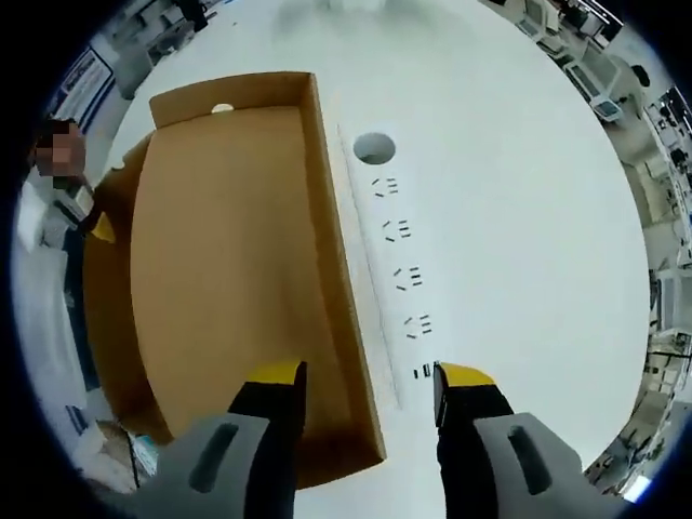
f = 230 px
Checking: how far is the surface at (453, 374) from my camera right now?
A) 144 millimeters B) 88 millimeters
B) 88 millimeters
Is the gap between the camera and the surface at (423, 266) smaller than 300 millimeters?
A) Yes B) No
A) Yes
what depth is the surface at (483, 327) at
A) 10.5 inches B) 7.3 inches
B) 7.3 inches
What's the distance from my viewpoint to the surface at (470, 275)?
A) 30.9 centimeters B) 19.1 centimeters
B) 19.1 centimeters
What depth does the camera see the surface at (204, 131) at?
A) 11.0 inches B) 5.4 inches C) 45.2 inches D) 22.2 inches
B) 5.4 inches
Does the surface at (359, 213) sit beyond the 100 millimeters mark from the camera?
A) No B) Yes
B) Yes
